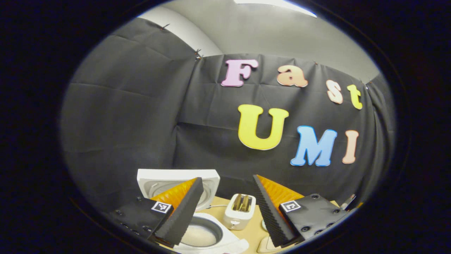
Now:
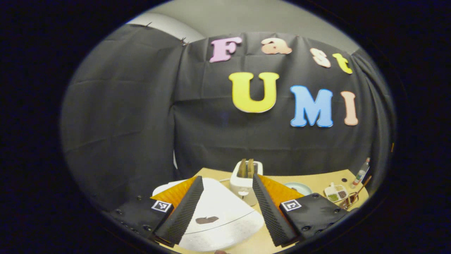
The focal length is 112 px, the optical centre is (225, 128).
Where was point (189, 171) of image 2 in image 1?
hidden
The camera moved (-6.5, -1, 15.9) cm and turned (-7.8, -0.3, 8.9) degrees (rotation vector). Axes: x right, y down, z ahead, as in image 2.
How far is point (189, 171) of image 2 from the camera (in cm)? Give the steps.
In image 1: hidden, so can't triangulate
Estimated depth ~ 80.0 cm
